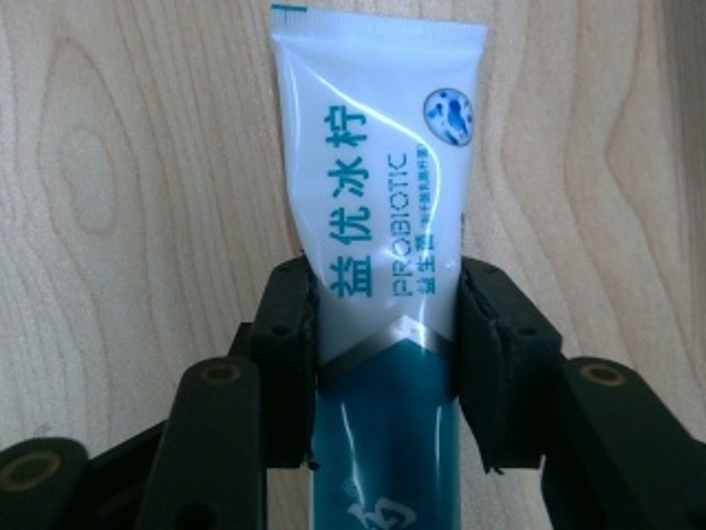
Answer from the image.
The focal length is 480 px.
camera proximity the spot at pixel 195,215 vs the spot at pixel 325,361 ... the spot at pixel 325,361
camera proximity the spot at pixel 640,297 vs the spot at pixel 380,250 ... the spot at pixel 380,250
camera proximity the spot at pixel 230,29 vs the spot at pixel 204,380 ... the spot at pixel 204,380
